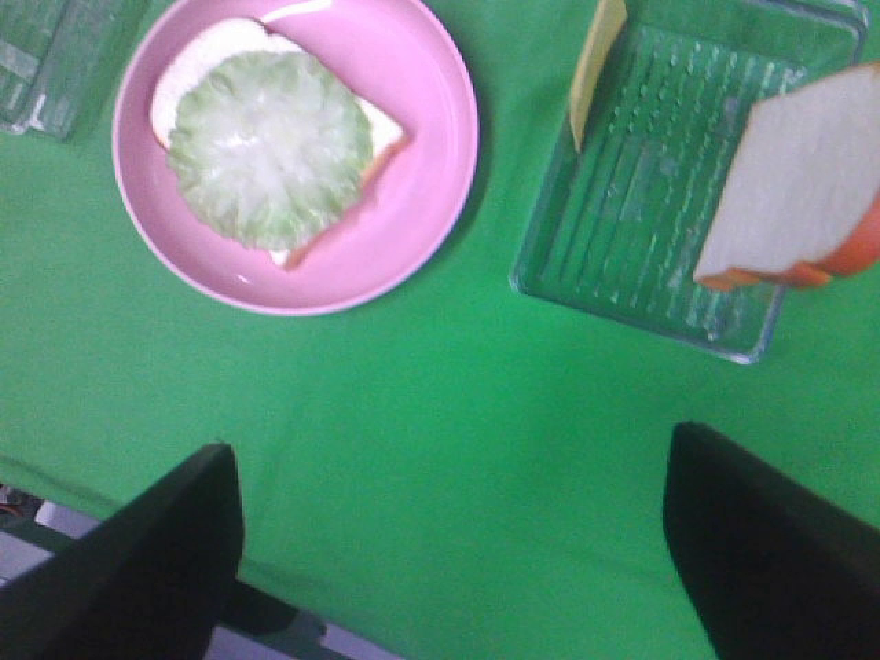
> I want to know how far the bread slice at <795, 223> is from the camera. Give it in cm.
30.9 centimeters.
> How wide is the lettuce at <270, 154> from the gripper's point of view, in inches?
Around 4.5 inches across.
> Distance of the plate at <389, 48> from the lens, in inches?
16.2 inches.
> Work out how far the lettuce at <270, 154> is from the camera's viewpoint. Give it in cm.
Somewhere near 39.2 centimeters.
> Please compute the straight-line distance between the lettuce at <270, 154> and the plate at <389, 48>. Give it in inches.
My estimate is 3.8 inches.
